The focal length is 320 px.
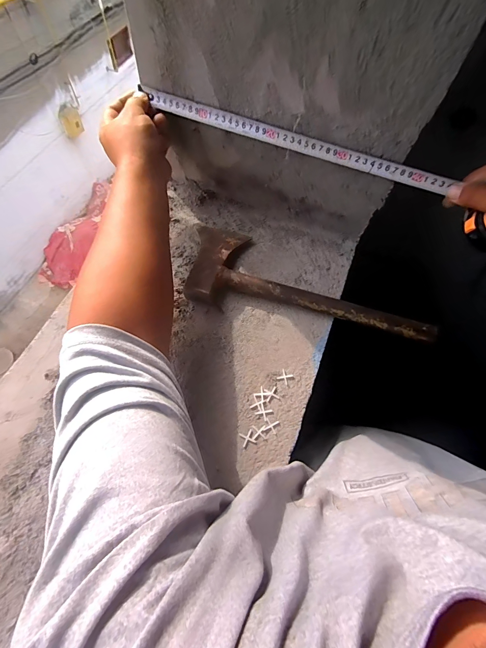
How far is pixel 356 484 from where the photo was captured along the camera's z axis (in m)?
0.37

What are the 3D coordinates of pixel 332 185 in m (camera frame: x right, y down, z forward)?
(0.131, -0.202, 0.467)

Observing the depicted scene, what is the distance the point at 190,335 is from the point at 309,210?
0.28 m

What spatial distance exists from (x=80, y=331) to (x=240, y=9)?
0.37m

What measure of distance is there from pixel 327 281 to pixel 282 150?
0.655ft

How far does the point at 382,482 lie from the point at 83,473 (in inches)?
12.56

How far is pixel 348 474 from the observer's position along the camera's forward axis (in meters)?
0.39

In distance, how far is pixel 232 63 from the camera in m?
0.38

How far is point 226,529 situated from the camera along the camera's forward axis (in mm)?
213

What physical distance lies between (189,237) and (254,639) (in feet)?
1.57

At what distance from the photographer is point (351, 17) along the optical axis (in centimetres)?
31.1

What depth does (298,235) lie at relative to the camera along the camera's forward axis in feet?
1.74

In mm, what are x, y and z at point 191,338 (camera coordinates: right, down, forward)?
(-72, 20, 442)

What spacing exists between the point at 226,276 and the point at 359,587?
0.36 metres

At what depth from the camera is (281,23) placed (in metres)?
0.34

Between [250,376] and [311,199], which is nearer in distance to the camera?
[250,376]

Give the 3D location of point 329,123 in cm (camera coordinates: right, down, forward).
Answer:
(10.9, -25.1, 39.8)

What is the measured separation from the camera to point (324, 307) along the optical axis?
44.8cm

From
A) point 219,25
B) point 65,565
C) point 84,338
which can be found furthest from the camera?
point 219,25

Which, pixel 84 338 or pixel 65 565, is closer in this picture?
pixel 65 565

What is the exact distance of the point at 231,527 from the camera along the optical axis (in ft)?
0.71

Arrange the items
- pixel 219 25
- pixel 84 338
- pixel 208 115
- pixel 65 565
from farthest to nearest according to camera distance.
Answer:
pixel 208 115 → pixel 219 25 → pixel 84 338 → pixel 65 565

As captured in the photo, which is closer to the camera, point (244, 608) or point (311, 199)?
point (244, 608)
